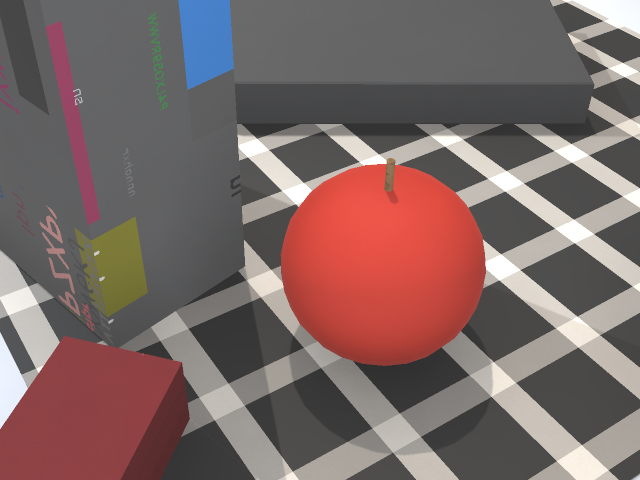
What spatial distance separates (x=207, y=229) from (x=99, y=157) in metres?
0.06

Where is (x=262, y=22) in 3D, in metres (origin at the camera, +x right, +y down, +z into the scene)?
(-0.028, -0.106, 0.410)

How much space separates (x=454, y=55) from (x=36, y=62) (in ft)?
0.73

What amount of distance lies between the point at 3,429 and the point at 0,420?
0.04 metres

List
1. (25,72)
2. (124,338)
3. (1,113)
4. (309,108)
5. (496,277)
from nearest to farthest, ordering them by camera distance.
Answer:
(25,72), (1,113), (124,338), (496,277), (309,108)

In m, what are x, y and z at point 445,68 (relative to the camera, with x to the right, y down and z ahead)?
(0.056, -0.077, 0.378)

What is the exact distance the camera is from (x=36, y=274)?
0.29 metres

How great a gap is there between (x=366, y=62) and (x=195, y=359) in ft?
0.56

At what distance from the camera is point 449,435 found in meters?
0.25

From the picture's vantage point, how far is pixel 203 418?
0.837 feet

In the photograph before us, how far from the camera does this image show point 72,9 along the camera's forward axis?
0.20m

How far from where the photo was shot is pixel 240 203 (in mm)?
287

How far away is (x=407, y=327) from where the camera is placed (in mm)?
239

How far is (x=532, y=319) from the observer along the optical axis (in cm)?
28.9

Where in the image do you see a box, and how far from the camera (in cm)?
[405,63], 38.1 cm

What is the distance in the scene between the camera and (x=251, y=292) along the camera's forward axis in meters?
0.30

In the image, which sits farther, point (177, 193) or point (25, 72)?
point (177, 193)

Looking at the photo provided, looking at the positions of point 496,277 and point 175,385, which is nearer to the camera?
point 175,385
